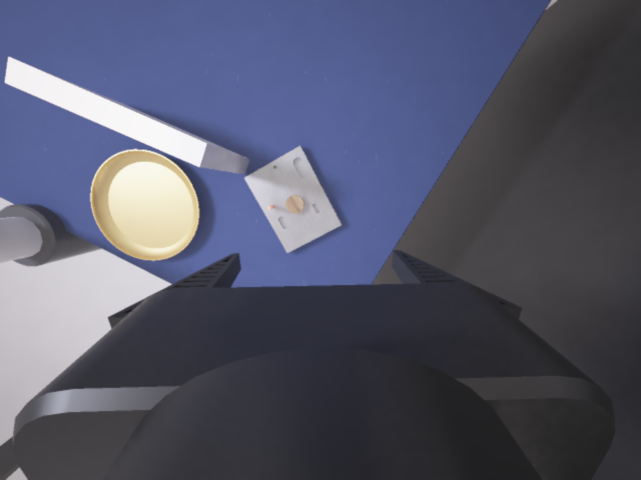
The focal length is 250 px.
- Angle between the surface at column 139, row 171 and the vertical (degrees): 90 deg
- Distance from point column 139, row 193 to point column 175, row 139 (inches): 7.1 inches
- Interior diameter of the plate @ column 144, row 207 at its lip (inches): 5.8 inches
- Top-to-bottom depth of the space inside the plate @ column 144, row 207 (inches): 0.5 inches
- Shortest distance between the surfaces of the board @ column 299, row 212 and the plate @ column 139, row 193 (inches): 2.7 inches
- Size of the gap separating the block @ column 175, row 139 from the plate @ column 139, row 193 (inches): 0.7 inches
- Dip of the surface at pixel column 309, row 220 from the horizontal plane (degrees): 0 deg
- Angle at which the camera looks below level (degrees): 78 deg
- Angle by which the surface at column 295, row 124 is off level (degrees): 0 deg
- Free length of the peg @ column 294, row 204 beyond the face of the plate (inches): 0.3 inches
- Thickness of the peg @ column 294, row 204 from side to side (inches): 0.9 inches
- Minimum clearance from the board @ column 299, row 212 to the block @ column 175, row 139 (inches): 0.2 inches
